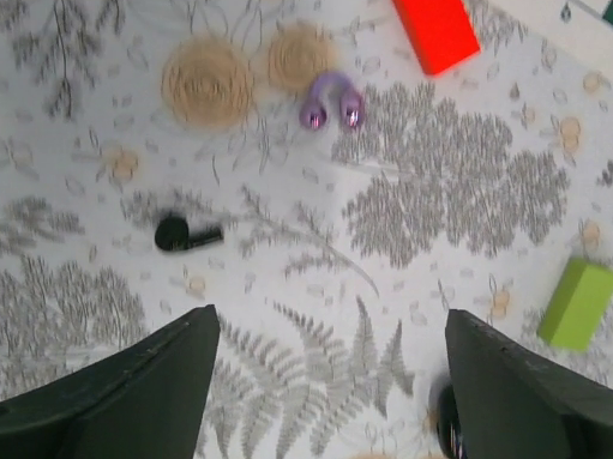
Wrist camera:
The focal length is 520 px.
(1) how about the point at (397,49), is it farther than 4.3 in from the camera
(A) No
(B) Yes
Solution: B
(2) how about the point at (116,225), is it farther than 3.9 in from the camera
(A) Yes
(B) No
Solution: A
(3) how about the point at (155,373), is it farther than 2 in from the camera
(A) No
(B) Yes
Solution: B
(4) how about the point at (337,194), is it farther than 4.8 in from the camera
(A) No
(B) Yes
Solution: B
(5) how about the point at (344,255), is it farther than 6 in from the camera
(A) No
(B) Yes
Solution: B
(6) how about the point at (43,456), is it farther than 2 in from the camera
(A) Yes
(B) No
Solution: A
